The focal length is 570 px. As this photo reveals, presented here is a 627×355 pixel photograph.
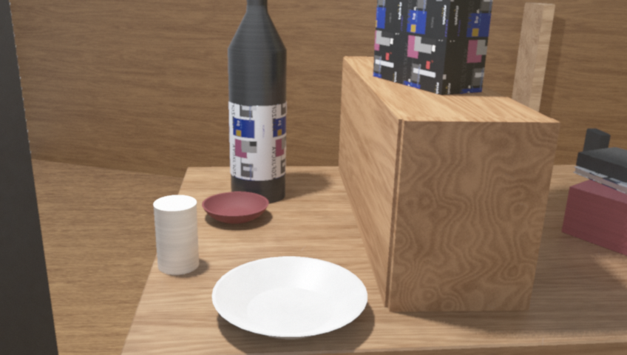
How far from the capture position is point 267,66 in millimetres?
819

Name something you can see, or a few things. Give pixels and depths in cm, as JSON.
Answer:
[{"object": "bottle", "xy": [257, 105], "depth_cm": 83.3}, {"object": "cylinder", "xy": [177, 234], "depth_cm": 65.0}, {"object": "plate", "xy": [289, 296], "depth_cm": 61.9}, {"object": "bowl", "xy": [235, 206], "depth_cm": 85.9}]

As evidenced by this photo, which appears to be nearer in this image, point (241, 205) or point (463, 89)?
point (463, 89)

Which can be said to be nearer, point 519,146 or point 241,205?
point 519,146

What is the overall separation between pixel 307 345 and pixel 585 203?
46.0 cm

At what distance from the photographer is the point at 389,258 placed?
1.943 feet

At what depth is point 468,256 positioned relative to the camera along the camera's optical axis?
587 mm

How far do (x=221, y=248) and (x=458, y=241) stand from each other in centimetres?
30.9

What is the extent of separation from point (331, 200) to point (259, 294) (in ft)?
1.029

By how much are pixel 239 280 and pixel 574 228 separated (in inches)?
18.87

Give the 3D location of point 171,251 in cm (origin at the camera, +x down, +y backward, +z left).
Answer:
(8.6, -65.7, 16.4)

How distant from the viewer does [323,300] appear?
0.613 m

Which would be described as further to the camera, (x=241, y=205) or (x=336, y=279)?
(x=241, y=205)

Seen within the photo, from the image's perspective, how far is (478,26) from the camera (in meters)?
0.664

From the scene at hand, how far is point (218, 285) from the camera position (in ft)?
1.960

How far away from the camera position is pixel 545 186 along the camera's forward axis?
567 mm

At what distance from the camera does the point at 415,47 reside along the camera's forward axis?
70.2 cm

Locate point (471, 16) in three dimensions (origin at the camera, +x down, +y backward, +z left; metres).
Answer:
(-0.185, -0.654, -0.181)
